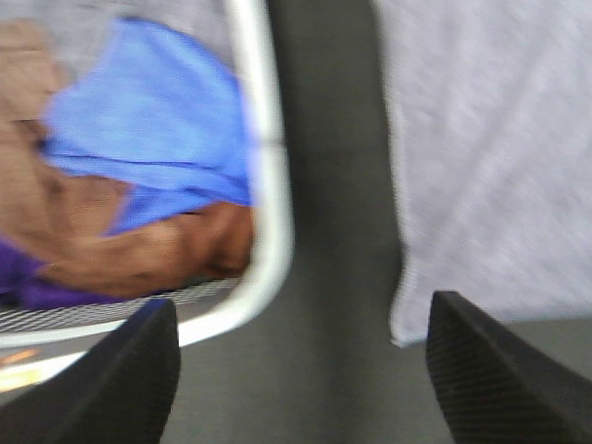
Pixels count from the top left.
### depth from camera for point (373, 273)
Options: 698 millimetres | 409 millimetres
409 millimetres

### Does point (185, 277) fall at a range of less than 600 millimetres from the camera?
Options: No | Yes
Yes

### what is distance of point (349, 327) to the camera
Options: 408 millimetres | 651 millimetres
408 millimetres

### Which sits closer to the camera, point (548, 292) or point (154, 263), in this frame?
Options: point (548, 292) | point (154, 263)
point (154, 263)

### From the camera's point of view, how much farther is point (64, 267) than point (68, 396)?
Options: 140 millimetres | 271 millimetres
271 millimetres

